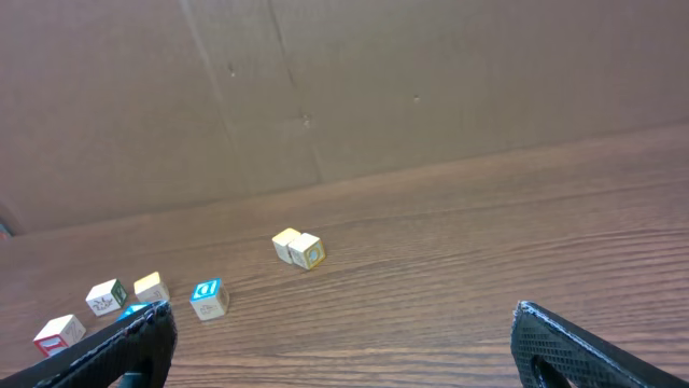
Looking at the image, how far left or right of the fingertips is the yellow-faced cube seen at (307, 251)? Just about 4.2 cm left.
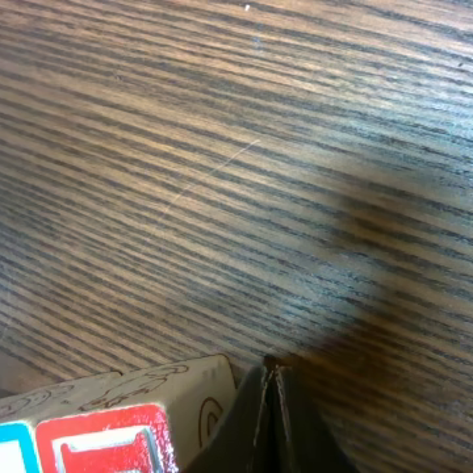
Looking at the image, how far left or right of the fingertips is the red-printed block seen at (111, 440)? Just about 2.7 cm left.
